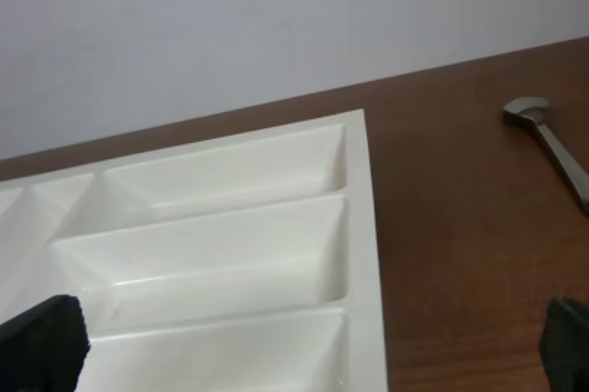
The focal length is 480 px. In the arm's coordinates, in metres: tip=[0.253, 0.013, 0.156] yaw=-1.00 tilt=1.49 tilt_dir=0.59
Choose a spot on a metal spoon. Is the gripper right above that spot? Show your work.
Metal spoon: pixel (526, 111)
Going straight down, the gripper lands: below the picture
Offset right in the picture ≈ 0.166 m
Offset up in the picture ≈ 0.336 m
Picture right, in the arm's axes = (cos(yaw), sin(yaw)) = (cos(-1.00), sin(-1.00)) = (0.540, -0.841)
Picture up, in the arm's axes = (-sin(yaw), cos(yaw)) = (0.841, 0.540)
Move = offset right × picture right + offset up × picture up = 0.166 × (0.540, -0.841) + 0.336 × (0.841, 0.540) = (0.372, 0.042) m
Target = tip + move = (0.253, 0.013) + (0.372, 0.042) = (0.625, 0.055) m
Distance to move = √(0.372² + 0.042²) = 0.374 m
Lined up (within 0.02 m)? 0.374 ≥ 0.02, so no
